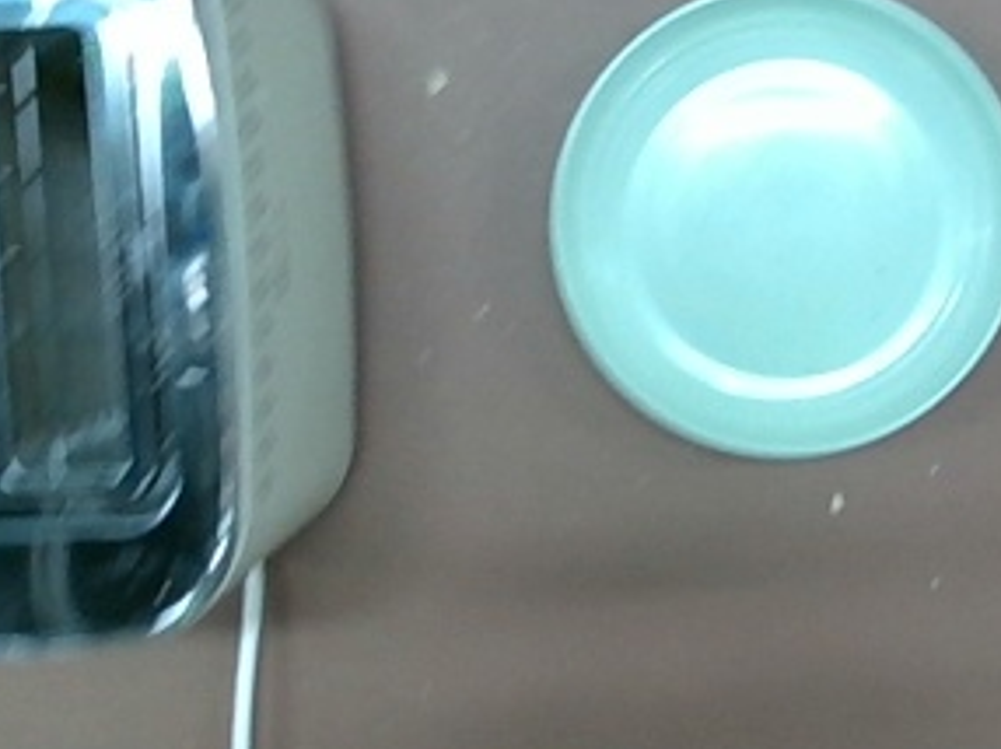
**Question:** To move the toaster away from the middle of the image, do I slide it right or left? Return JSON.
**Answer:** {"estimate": "left"}

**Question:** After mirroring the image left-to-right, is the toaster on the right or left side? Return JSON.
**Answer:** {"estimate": "right"}

